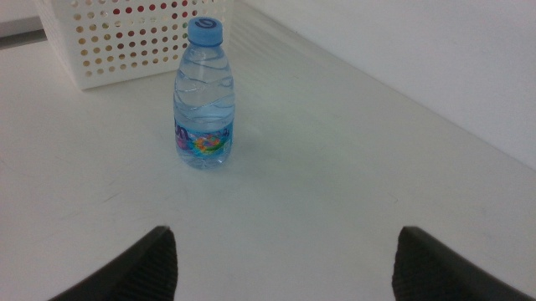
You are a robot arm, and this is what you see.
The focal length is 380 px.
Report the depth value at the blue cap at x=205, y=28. 34 cm
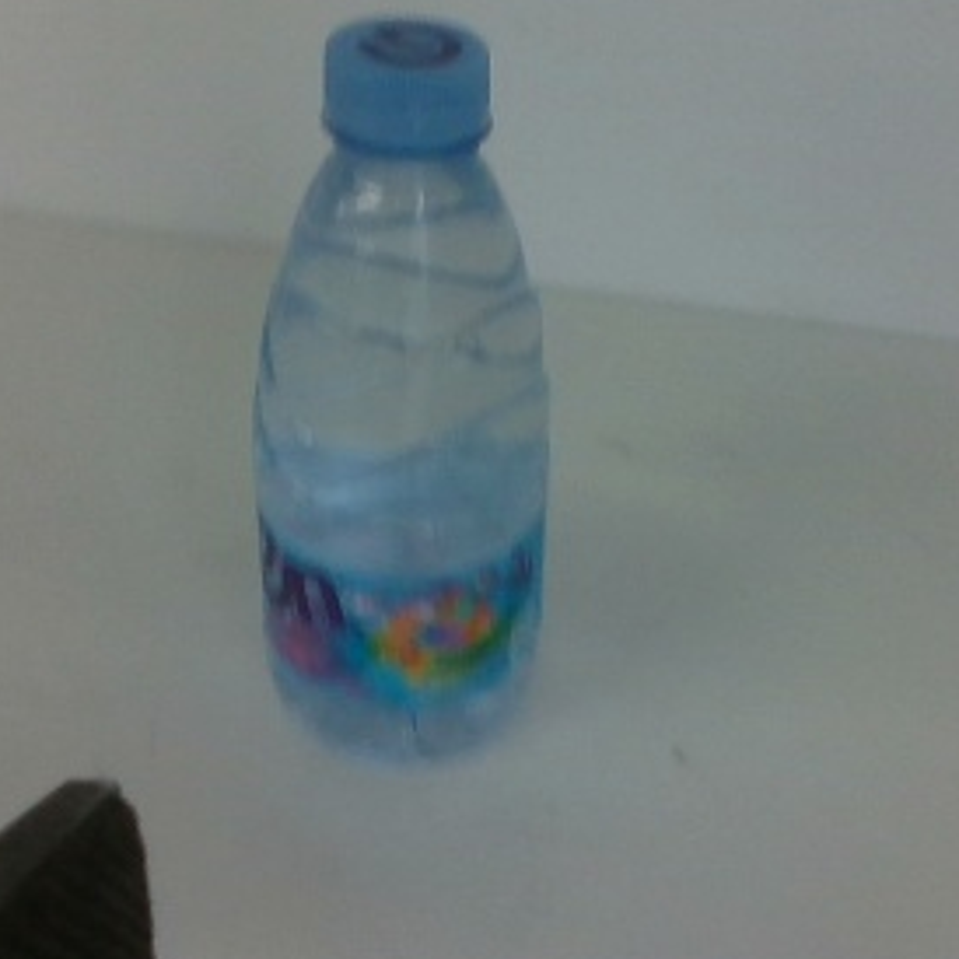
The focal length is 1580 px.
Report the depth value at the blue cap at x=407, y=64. 30 cm
